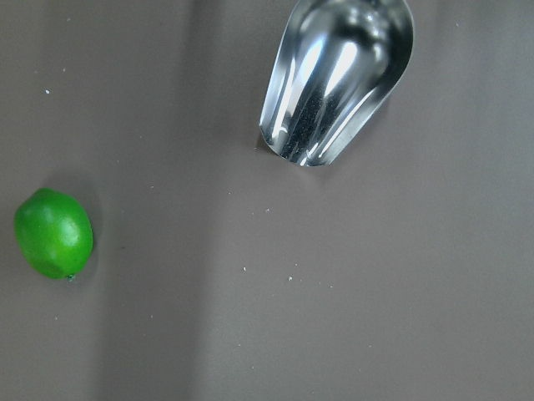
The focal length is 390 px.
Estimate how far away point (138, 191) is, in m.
0.331
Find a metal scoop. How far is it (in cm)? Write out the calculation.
Pixel: (345, 49)
Edges: (275, 61), (389, 93)
Span in the image = sqrt((389 - 275)**2 + (93 - 61)**2) = 118 px
Actual span ~ 9.2 cm
Distance = focal length * actual span / span in the image = 390 * 9.2 / 118 = 30.4 cm
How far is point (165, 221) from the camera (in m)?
0.332
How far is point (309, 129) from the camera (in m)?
0.311
